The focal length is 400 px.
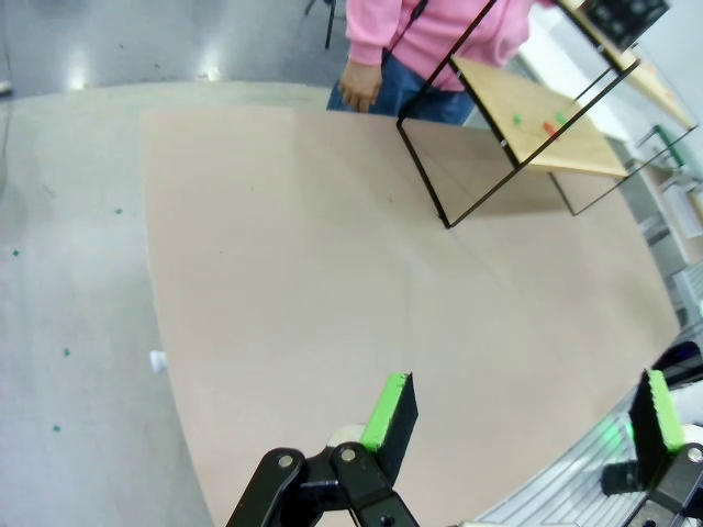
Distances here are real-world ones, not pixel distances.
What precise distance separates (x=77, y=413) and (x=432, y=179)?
1054 millimetres

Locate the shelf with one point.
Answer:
[539,121]

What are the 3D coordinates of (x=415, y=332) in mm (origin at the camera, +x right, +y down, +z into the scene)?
(71, 61, 494)

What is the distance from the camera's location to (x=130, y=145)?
1.25 meters

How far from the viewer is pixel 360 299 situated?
47.9 cm

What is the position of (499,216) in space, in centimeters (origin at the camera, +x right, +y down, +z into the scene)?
(24.4, -11.8, 65.8)

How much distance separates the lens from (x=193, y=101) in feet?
4.90

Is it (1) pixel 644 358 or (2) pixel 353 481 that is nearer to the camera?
(2) pixel 353 481

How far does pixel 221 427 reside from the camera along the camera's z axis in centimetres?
33.8

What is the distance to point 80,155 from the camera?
112.0 centimetres

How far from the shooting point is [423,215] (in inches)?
22.86

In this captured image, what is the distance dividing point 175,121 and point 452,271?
1.435 ft

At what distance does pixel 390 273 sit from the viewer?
0.51m

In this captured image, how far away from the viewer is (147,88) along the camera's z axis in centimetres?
138.4

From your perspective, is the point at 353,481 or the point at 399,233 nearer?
the point at 353,481

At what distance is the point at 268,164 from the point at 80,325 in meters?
0.87

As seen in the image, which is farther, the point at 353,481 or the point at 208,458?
the point at 208,458

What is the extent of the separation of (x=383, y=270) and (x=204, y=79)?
160.1cm
